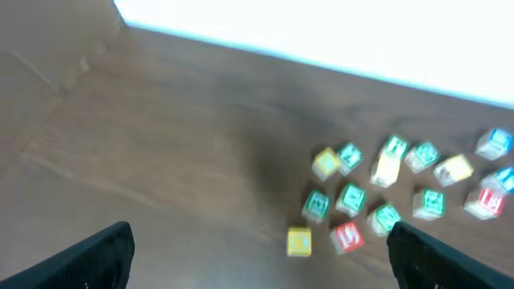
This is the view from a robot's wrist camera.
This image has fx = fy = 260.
Question: To group a napkin with the cube at (347,238), which side of the photo, right or left, should it be placed on?
a: left
b: right
Answer: b

Question: Which edge should a side-to-side scan start from, right or left, if the cube at (347,238) is meant to come ahead of the block at (454,169)?
a: right
b: left
Answer: b

Question: If pixels are streamed from the bottom row upward, does the cube at (347,238) arrive after the block at (454,169)?
a: yes
b: no
Answer: b

